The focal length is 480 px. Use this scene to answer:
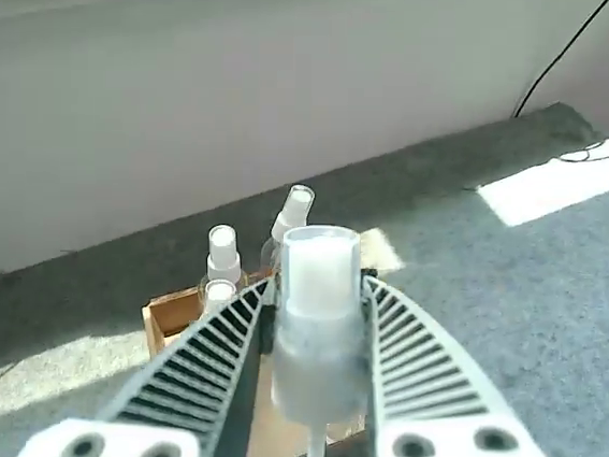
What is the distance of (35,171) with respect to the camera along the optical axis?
16.43 inches

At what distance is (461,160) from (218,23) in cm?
34.8

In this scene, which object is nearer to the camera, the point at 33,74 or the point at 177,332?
the point at 33,74

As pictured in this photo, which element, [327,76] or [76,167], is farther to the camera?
[327,76]

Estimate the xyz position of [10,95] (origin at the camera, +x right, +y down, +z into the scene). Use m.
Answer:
(-0.225, -0.102, 0.367)

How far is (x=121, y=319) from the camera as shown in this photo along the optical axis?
1.418ft

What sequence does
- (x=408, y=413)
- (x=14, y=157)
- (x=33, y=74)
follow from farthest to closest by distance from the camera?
(x=14, y=157), (x=33, y=74), (x=408, y=413)

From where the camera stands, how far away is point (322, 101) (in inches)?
20.11

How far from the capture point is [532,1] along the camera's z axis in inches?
21.80

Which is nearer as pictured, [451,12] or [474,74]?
[451,12]

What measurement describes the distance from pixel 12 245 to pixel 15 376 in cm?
12.6

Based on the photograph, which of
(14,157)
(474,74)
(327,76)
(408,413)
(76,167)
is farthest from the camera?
(474,74)

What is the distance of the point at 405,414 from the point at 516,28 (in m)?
0.606

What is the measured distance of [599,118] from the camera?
781mm

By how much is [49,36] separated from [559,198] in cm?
53.3

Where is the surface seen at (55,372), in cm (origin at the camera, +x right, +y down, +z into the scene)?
(-20.2, 11.6, 39.6)

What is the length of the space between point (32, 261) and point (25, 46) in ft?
0.703

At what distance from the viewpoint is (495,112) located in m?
0.660

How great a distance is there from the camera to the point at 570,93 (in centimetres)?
70.2

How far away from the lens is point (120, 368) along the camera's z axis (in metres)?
0.400

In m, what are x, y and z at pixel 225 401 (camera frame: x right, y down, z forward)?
(-0.014, 0.031, 0.089)

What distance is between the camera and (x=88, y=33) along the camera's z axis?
364mm

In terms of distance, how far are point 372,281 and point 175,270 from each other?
380mm
